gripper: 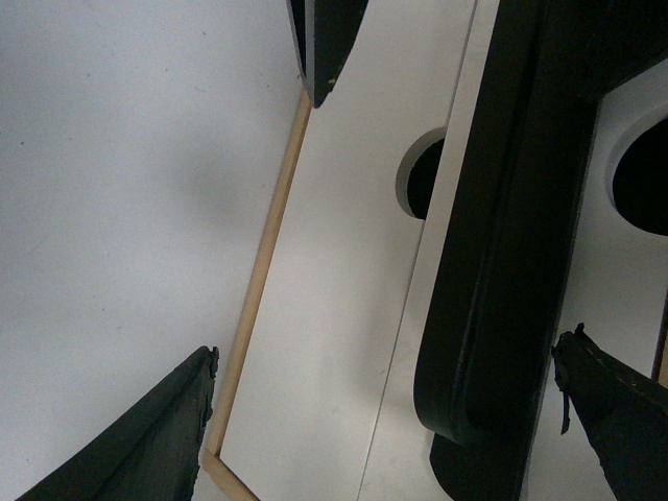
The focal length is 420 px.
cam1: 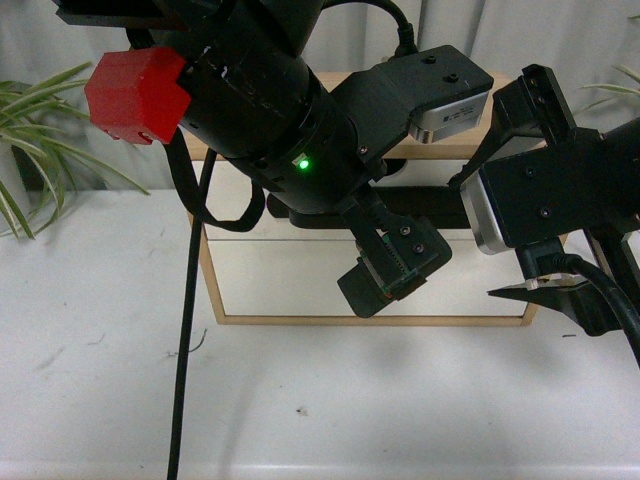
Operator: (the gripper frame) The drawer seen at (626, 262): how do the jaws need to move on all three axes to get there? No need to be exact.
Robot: 69 millimeters to the right, 14 millimeters up and 18 millimeters forward to get there.
